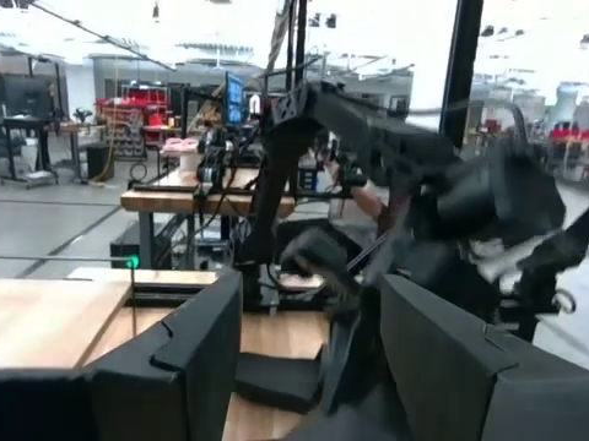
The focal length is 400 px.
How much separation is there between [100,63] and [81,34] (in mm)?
365

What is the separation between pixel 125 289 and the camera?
1.715 ft

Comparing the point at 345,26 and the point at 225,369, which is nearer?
the point at 225,369

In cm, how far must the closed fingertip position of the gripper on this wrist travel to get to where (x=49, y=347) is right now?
38.6

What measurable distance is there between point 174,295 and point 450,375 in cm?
80.3

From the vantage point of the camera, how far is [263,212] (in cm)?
73.1

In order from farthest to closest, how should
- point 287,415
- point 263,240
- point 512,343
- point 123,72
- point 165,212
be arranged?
point 123,72 → point 165,212 → point 263,240 → point 287,415 → point 512,343

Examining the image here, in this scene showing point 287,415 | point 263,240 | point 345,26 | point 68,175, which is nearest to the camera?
point 287,415

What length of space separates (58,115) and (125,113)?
84.1 centimetres

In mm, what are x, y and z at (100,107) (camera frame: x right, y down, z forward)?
(-2556, -1491, 5123)

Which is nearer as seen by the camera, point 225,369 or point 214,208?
point 225,369

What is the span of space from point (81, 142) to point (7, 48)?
1352 millimetres

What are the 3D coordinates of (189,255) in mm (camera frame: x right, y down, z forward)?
(-728, 243, 2733)

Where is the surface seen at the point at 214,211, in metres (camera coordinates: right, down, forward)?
(-0.391, -0.044, 1.921)

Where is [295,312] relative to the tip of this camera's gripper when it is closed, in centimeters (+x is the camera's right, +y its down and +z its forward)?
(-0.6, 16.9, 70.1)

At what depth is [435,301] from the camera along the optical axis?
0.086 meters

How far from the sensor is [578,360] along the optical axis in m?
2.496

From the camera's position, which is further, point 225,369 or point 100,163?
point 100,163

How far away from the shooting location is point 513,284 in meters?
0.941

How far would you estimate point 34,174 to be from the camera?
17.017ft

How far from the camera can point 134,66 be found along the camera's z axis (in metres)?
4.945

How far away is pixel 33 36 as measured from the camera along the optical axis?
15.561 feet

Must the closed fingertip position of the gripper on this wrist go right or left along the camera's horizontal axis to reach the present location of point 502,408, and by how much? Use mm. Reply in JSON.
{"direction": "right", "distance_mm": 23}

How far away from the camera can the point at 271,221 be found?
74.8 cm

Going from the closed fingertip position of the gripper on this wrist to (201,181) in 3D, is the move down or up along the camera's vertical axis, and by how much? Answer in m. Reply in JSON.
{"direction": "up", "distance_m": 0.218}

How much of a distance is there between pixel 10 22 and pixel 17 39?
0.623ft

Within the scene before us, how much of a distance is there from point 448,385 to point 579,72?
535.2 centimetres
